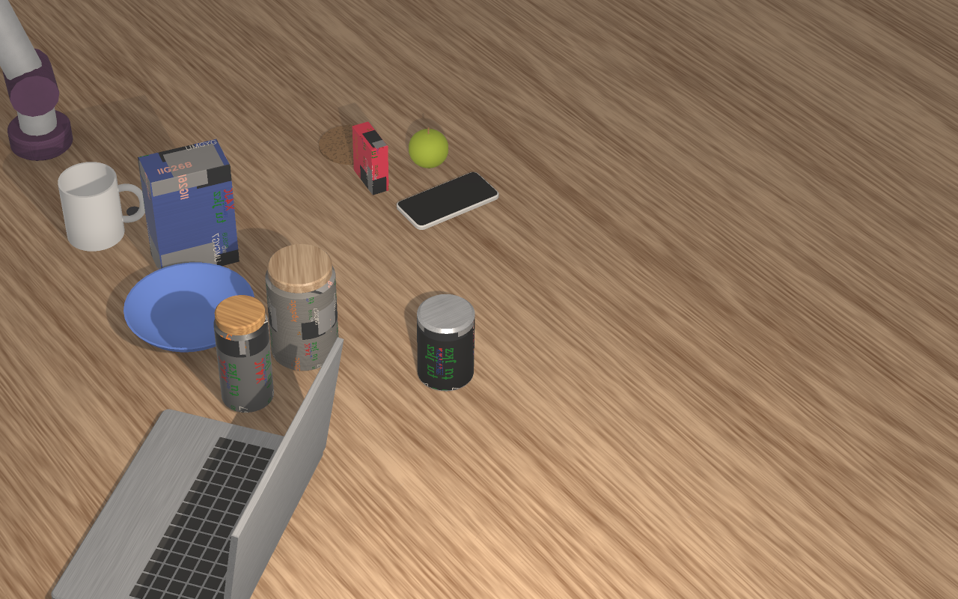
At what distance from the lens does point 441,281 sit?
97.89 inches

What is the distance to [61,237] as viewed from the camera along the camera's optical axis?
8.345 ft

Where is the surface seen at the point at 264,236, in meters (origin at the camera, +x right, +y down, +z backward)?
(-0.306, -0.090, -2.553)

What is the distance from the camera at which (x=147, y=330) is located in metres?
2.386

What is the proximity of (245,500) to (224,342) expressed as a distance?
0.197m

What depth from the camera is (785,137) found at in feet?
9.021

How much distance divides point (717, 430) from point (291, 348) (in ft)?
1.828

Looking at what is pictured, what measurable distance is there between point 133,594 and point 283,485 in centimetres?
21.7

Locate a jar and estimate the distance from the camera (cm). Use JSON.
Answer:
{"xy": [243, 353], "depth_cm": 221.5}

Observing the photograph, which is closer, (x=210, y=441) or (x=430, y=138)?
(x=210, y=441)

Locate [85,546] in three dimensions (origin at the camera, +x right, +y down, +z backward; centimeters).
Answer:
(-46.3, 29.0, -210.7)

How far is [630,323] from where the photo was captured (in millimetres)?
2430

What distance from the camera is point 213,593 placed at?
205.7 cm

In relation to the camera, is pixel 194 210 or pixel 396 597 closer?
pixel 396 597

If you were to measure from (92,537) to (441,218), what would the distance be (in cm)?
73.1

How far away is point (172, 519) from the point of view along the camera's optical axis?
2.140m

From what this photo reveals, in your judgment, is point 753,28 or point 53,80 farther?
point 753,28

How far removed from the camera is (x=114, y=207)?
98.36 inches

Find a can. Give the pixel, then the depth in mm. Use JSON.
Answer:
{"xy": [445, 342], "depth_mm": 2263}
